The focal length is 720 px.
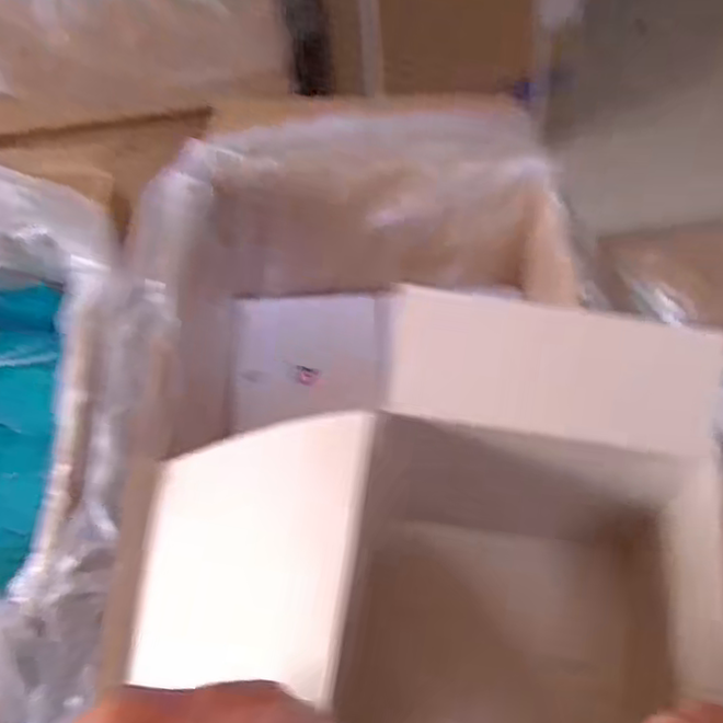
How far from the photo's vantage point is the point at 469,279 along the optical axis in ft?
3.387

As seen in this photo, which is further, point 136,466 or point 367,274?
point 367,274

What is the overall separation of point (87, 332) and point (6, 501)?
291 mm

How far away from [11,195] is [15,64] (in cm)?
61.8

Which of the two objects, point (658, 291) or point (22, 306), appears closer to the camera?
point (658, 291)

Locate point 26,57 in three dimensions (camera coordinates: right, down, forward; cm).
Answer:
(-55.8, -49.3, 139.0)

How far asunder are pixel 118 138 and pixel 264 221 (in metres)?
0.384

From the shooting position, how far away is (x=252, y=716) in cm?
20.6

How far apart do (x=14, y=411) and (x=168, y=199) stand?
33.6 centimetres

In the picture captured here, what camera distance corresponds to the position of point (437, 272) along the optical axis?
103.5 centimetres

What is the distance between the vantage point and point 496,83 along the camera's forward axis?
1642 millimetres

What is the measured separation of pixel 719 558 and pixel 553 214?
563 mm

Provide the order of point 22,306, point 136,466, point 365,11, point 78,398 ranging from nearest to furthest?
1. point 136,466
2. point 78,398
3. point 22,306
4. point 365,11

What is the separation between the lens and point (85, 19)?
1.371m

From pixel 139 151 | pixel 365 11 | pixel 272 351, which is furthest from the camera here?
pixel 365 11

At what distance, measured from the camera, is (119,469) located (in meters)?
0.612

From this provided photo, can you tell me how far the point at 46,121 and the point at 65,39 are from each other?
142 mm

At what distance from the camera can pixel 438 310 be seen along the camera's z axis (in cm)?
90.8

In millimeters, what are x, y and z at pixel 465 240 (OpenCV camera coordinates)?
(142, -153, 994)

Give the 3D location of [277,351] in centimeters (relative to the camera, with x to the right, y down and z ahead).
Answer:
(-11.5, -0.7, 105.4)

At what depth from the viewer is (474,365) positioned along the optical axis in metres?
0.897

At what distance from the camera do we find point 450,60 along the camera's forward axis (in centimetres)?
161.3

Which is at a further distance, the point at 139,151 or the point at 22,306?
the point at 139,151
